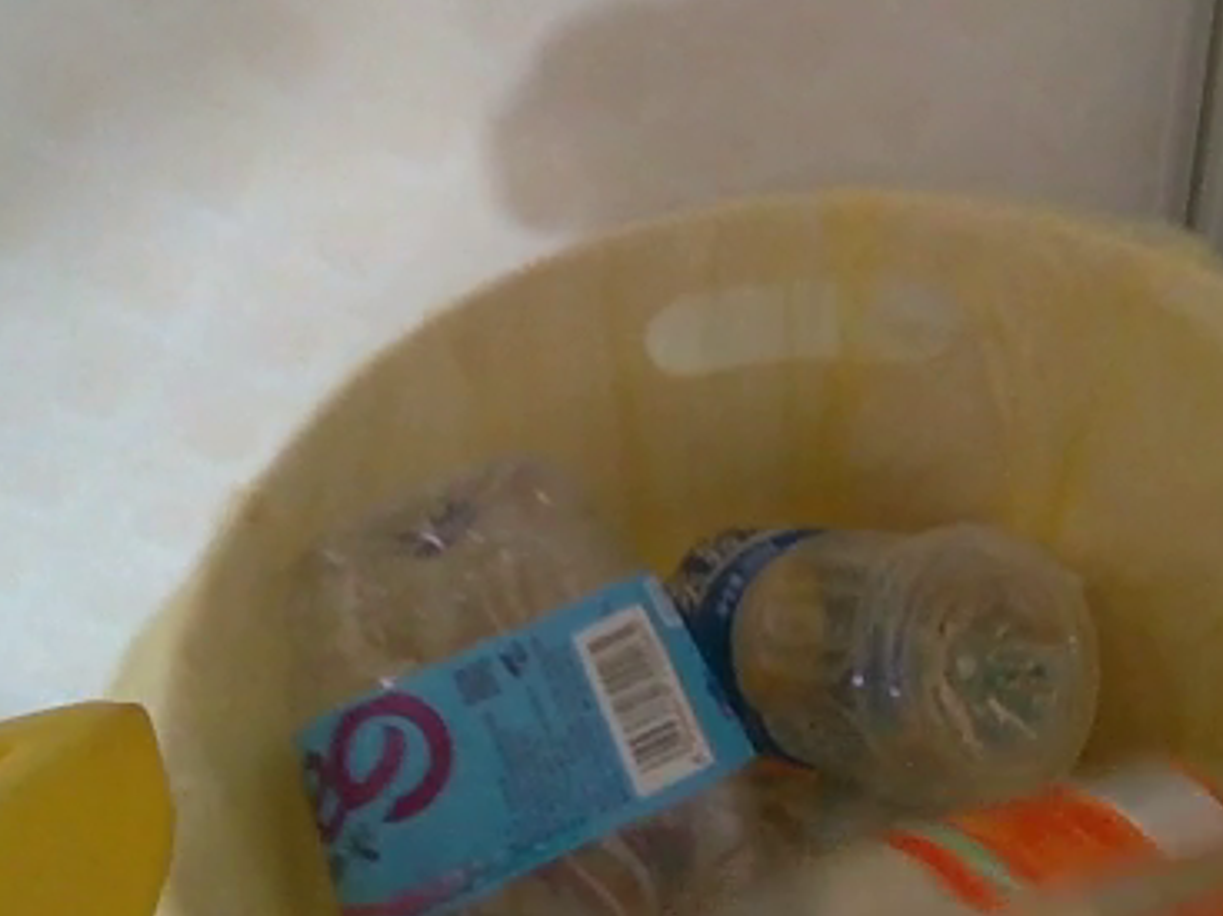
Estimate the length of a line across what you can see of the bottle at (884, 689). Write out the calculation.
Physical size ≈ 6.3 cm
Opposite edges: (880, 533), (888, 799)
Apparent size = √((888 - 880)² + (799 - 533)²) = 266 px
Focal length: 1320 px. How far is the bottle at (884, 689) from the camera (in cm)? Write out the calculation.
Distance = focal length × physical size / apparent size = 1320 × 6.3 / 266 = 31.3 cm
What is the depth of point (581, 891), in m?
0.263
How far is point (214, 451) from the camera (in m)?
0.469
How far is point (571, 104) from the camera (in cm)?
42.3
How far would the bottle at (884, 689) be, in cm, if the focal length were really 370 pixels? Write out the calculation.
Distance = focal length × physical size / apparent size = 370 × 6.3 / 266 = 8.8 cm
